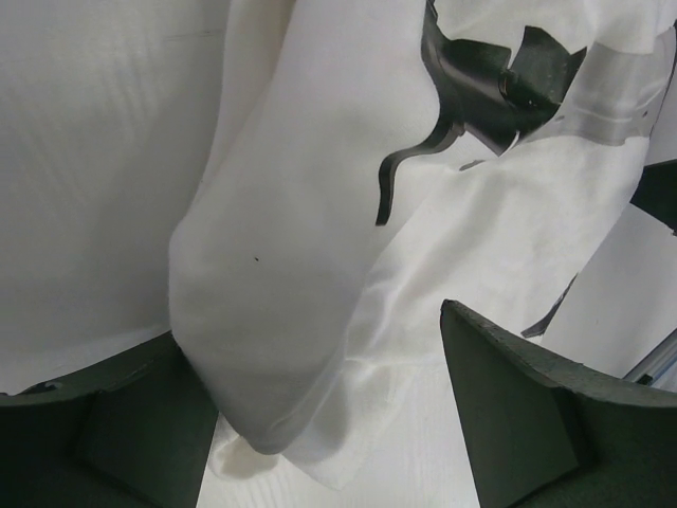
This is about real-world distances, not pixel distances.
[request] Please estimate how far the point at <220, 65> lies from the point at <86, 277>. Round it. Don't use digits.
[reply] Seven centimetres.
[request] Tell me how far into the scene the point at <86, 277> sits, measured from the camera. Round it. Don't use digits.
[reply] Twelve centimetres.
[request] How far does the camera sit from the point at <220, 65>? Round it. Don't use digits.
[reply] Twelve centimetres.
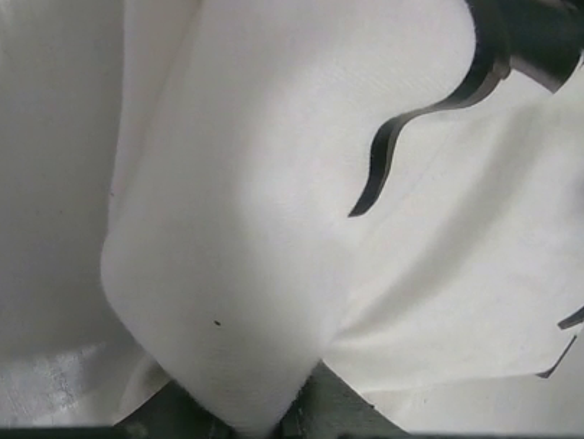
[request] Please estimate how far the point at <170, 406> lies from the point at <502, 146>. Round it. Don't use digits.
[reply] Fifteen centimetres.
[request] Tell me how far into the scene the point at <170, 406> sits, measured from the camera. Round it. Don't use digits.
[reply] Eight centimetres.
[request] How far does the camera sit from the point at <502, 146>? Round it. Don't use digits.
[reply] Nineteen centimetres.
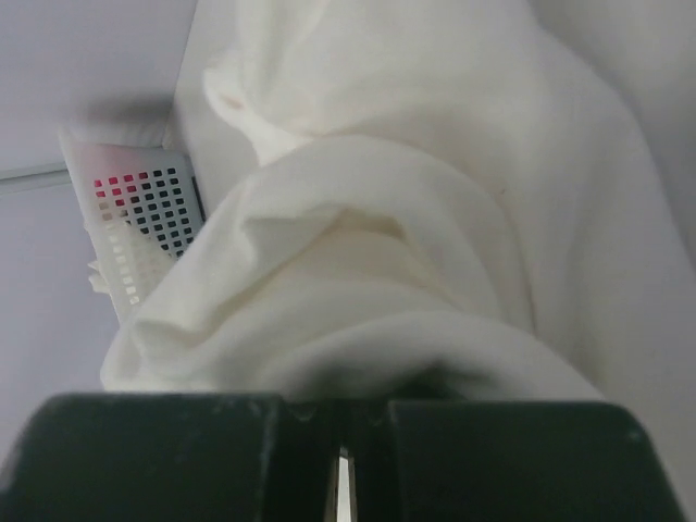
[request] Please estimate how far the point at <109, 17> lies from the point at <313, 129>. Round it. Don't use digits.
[reply] Twenty-three centimetres.
[request] Tell me how far into the scene the point at <582, 77> sits, measured from the camera. Round it. Don't use digits.
[reply] Seven centimetres.
[request] How far does the camera sit from the point at <632, 333>? Round it. Don't use digits.
[reply] Seven centimetres.
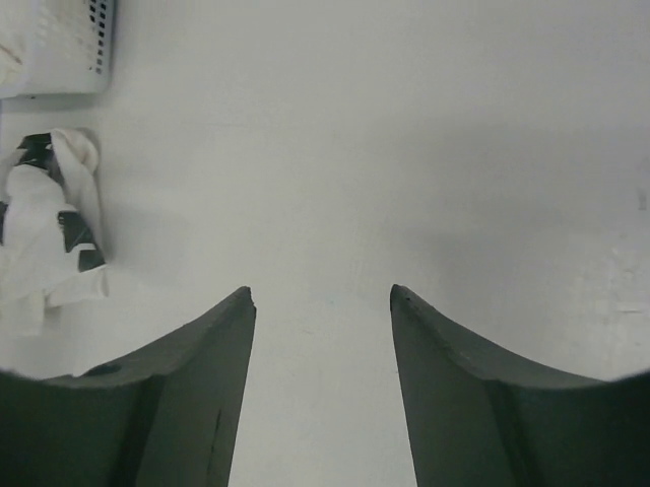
[request] Please estimate how far the point at <284, 123> lies from the point at <603, 247>. Round it. Don't use digits.
[reply] Twenty-seven centimetres.
[request] Tell me how far into the scene the point at <144, 421> sits, measured from the camera. Round it. Don't use digits.
[reply] Six centimetres.
[request] How far does the camera sit from the point at <284, 123>? Round it. Don't use digits.
[reply] Thirty-six centimetres.
